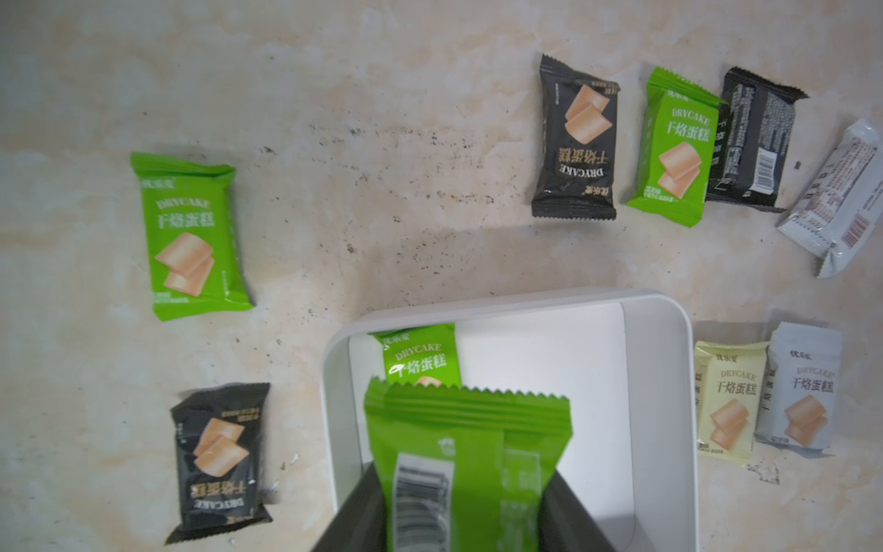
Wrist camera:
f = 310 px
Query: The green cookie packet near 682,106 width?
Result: Roughly 0.062 m.
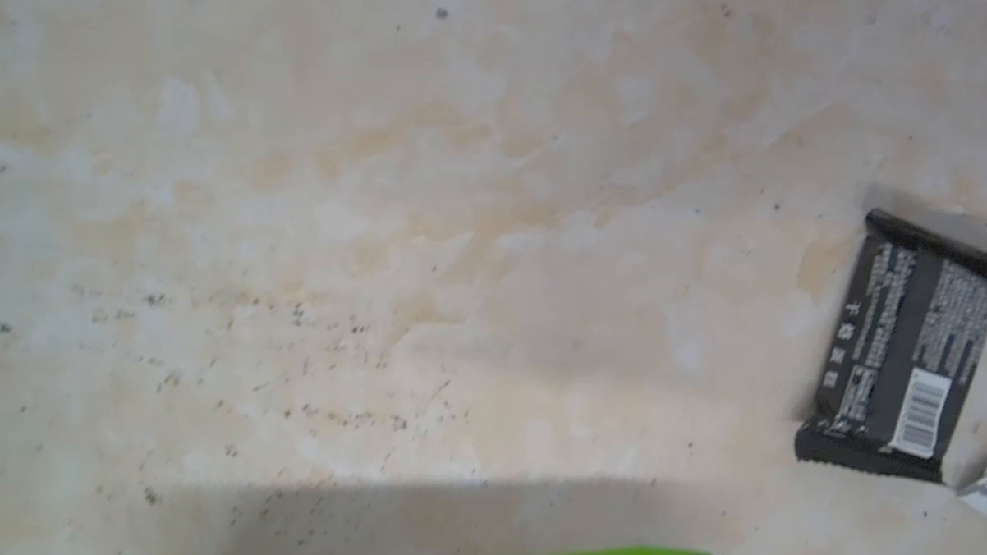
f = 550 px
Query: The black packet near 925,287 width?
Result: Roughly 0.046 m.
